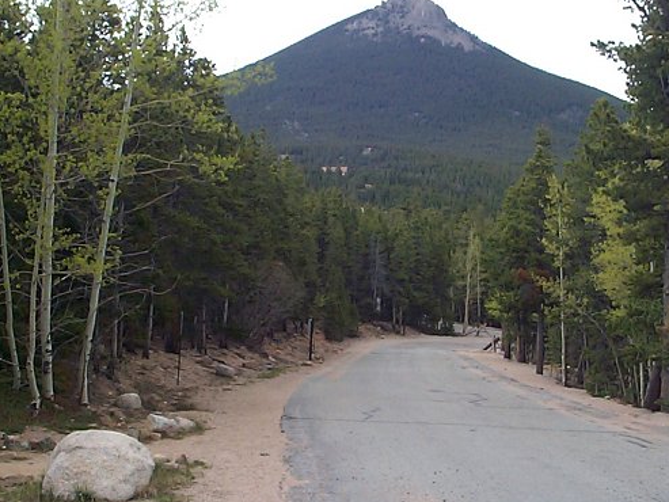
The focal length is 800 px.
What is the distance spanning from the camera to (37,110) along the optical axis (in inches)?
547

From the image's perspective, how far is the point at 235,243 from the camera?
30.1 m

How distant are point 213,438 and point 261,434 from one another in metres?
1.02

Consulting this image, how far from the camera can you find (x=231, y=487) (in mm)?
9925

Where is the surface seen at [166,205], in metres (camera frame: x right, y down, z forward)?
(-5.00, -1.35, 23.89)

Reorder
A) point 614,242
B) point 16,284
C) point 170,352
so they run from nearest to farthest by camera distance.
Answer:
1. point 16,284
2. point 614,242
3. point 170,352

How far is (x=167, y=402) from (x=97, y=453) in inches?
477

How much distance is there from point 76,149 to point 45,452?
16.5ft

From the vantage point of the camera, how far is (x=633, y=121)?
830 inches

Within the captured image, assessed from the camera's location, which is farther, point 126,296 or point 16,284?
point 126,296

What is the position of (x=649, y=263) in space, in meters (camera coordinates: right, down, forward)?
(9.13, 0.37, 23.27)

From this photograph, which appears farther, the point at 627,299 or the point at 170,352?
the point at 170,352

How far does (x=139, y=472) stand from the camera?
9149 mm

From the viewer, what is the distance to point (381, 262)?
7858 centimetres

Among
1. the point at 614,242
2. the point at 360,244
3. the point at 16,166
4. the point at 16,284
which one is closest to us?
the point at 16,166

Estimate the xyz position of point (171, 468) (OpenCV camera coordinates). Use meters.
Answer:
(-2.16, 2.89, 10.77)

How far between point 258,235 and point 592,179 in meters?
15.2

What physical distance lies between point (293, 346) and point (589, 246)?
23.4 m

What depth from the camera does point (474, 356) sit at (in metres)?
49.4

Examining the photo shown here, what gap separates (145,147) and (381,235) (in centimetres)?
6065

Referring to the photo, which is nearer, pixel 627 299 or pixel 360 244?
pixel 627 299

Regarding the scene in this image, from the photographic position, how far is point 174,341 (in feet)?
104

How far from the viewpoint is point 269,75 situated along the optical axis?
43.0 feet
